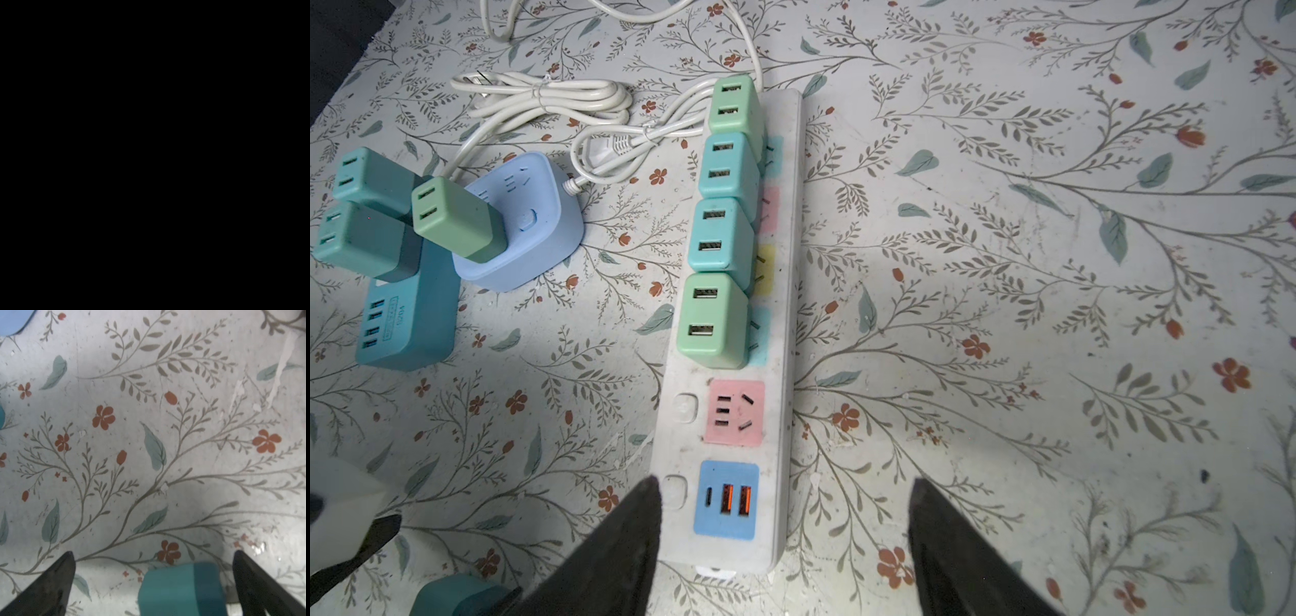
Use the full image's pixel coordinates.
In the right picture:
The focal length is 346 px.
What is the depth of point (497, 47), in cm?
41.2
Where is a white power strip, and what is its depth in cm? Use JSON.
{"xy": [784, 321], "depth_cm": 21.2}
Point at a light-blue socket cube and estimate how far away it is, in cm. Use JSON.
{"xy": [534, 224], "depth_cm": 27.3}
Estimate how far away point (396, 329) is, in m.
0.264
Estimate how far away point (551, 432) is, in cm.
24.8
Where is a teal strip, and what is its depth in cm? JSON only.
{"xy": [407, 321], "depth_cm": 26.4}
